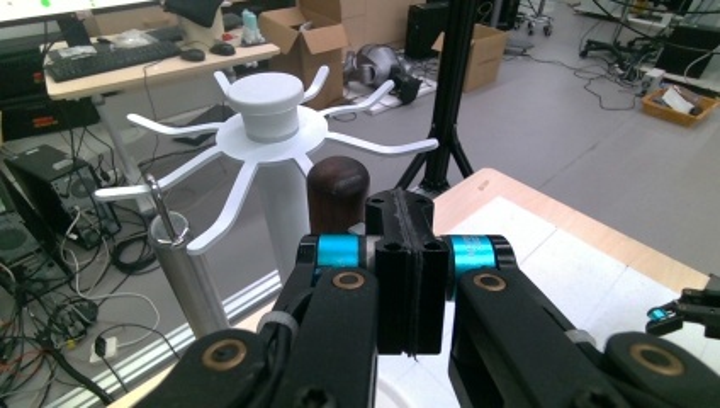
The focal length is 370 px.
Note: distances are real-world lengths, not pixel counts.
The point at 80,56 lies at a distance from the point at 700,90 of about 3.65 m.
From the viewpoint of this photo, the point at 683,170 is 1.94 m away.
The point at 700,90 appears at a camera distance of 2.58 m.
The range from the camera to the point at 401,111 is 2.42 m.
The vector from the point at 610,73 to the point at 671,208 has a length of 1.76 m.
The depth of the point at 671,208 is 1.72 m.
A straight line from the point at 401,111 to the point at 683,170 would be 1.59 m long.
